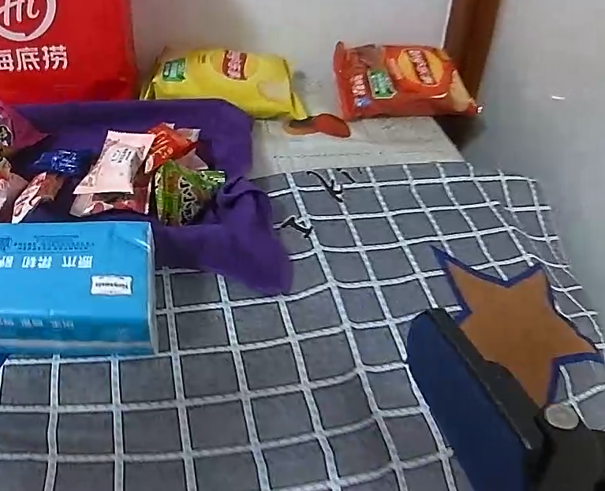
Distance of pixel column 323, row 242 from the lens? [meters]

0.423 meters

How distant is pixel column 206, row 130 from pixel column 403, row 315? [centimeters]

27.6 centimeters

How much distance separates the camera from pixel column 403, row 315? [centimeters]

38.1 centimeters

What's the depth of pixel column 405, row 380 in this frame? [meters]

0.340 meters

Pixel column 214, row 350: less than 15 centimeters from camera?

No

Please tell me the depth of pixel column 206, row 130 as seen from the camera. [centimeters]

49.1 centimeters

